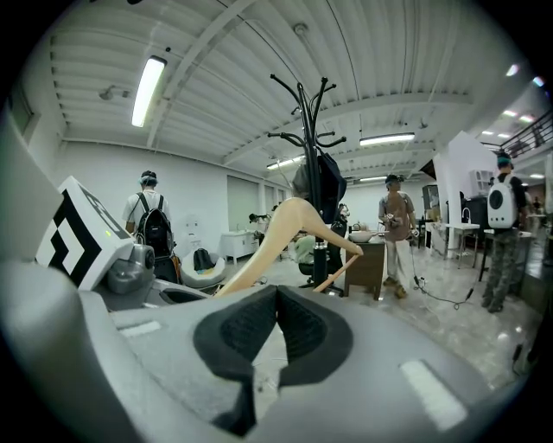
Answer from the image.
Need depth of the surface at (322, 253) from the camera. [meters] ~0.471 meters
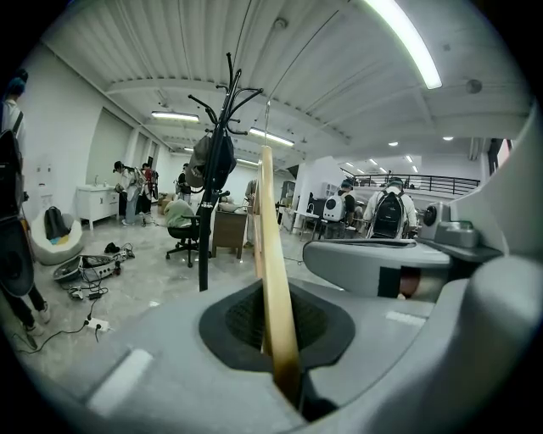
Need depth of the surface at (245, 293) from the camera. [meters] ~0.072 meters
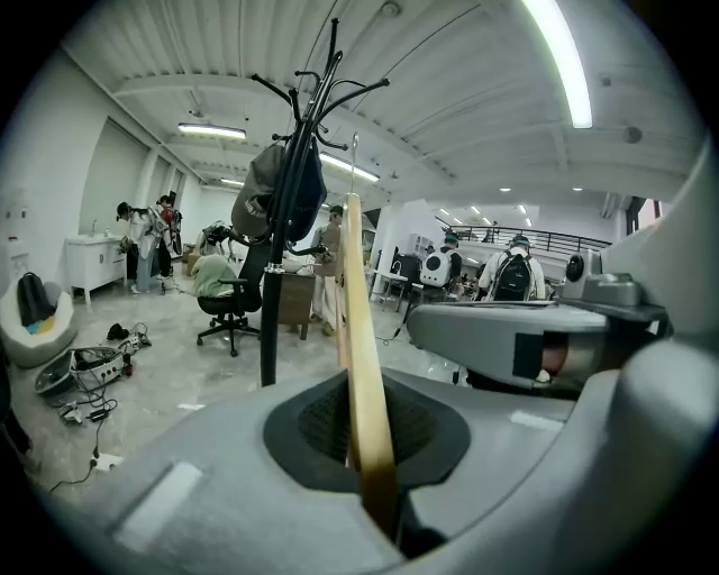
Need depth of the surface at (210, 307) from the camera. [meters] ~1.221 meters
